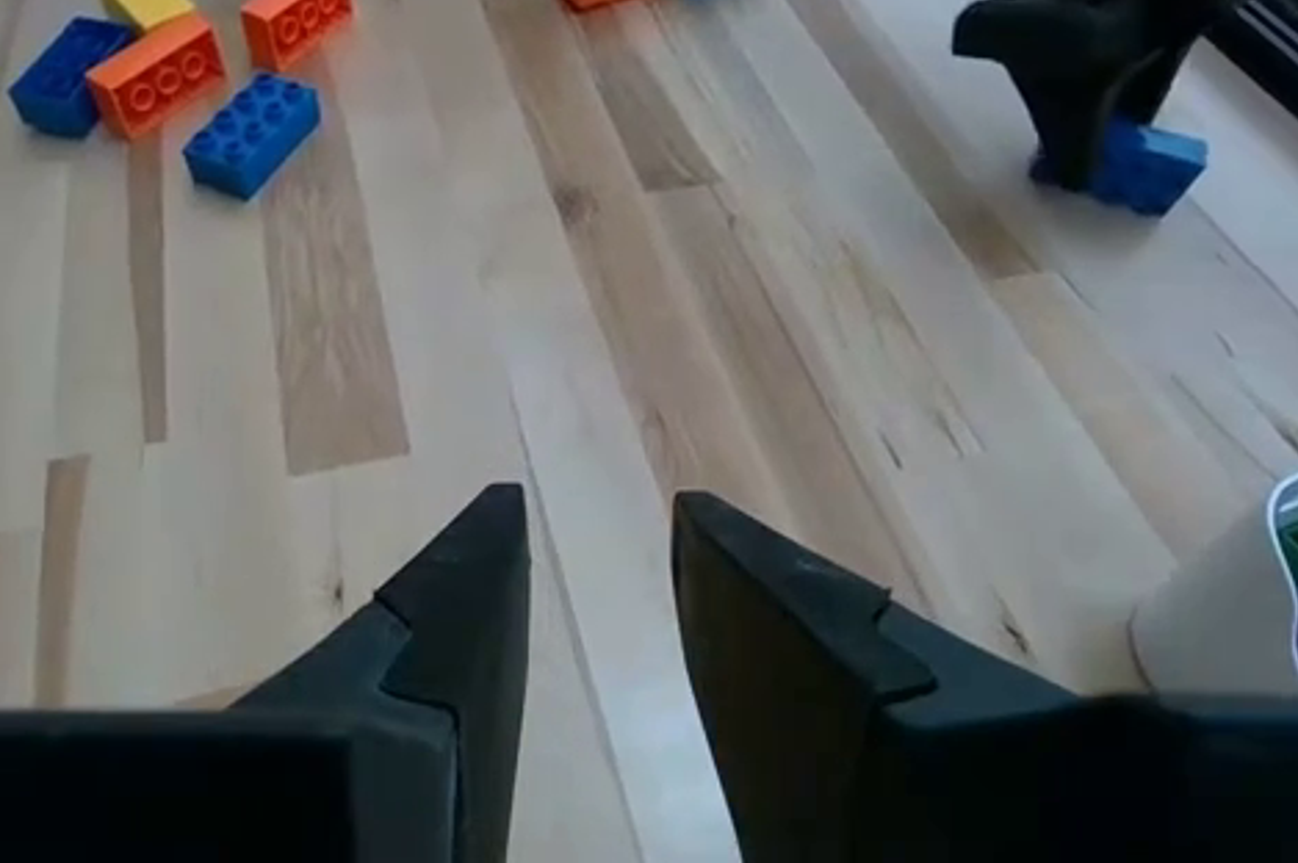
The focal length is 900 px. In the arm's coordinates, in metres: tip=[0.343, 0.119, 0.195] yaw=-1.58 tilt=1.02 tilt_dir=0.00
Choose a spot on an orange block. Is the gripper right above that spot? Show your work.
Orange block: pixel (164, 70)
Where the gripper would land: (561, 848)
Gap right in the image ≈ -0.188 m
Gap up in the image ≈ 0.332 m
Image right, in the arm's axes = (cos(yaw), sin(yaw)) = (cos(-1.58), sin(-1.58)) = (-0.009, -1.000)
Image up, in the arm's axes = (-sin(yaw), cos(yaw)) = (1.000, -0.009)
Move = gap right * image right + gap up * image up = -0.188 * (-0.009, -1.000) + 0.332 * (1.000, -0.009) = (0.334, 0.185) m
Target = tip + move = (0.343, 0.119) + (0.334, 0.185) = (0.677, 0.304) m
Length of the move = sqrt(0.334^2 + 0.185^2) = 0.382 m
Lined up (within 0.02 m)? 0.382 >= 0.02, so no
